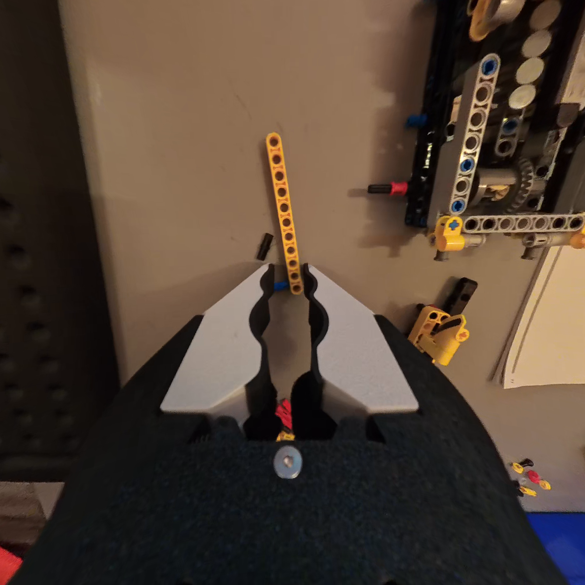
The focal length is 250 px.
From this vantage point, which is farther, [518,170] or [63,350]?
[63,350]

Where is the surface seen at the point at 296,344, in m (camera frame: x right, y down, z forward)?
(0.002, 0.037, 0.174)

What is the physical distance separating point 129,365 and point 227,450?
0.159m

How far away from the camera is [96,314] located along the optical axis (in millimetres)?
147

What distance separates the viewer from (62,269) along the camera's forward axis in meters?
0.131

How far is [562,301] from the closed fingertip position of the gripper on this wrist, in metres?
0.192

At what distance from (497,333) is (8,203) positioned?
0.300 meters

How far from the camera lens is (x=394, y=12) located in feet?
0.376

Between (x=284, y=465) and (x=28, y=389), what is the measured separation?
191mm

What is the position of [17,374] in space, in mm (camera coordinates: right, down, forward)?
(-165, 49, 147)

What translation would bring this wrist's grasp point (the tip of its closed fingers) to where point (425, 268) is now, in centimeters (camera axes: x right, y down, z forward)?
(8.7, 0.0, 0.8)

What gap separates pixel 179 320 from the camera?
0.163 m

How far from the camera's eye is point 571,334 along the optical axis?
0.182 metres

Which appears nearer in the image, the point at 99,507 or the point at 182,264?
the point at 99,507

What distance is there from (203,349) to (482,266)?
7.00 inches

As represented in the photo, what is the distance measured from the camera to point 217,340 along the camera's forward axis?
8.3 cm

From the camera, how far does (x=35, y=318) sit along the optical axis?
0.136 meters

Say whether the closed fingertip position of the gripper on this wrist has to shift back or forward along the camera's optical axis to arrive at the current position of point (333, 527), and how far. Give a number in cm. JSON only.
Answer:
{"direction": "back", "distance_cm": 11.1}

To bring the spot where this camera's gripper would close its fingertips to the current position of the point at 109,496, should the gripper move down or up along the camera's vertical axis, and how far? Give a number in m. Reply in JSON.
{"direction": "down", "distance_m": 0.055}

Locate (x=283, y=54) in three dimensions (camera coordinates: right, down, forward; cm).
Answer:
(-0.4, -11.4, 11.8)

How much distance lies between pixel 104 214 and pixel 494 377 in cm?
29.3

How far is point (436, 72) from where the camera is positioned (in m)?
0.117

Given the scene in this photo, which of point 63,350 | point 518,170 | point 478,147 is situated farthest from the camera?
point 63,350

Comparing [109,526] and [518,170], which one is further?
[518,170]

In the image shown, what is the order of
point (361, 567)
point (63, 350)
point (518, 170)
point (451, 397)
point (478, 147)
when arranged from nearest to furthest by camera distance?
point (361, 567)
point (451, 397)
point (478, 147)
point (518, 170)
point (63, 350)

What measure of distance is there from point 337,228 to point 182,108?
3.99 inches

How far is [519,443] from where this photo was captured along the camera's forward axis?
0.223 metres
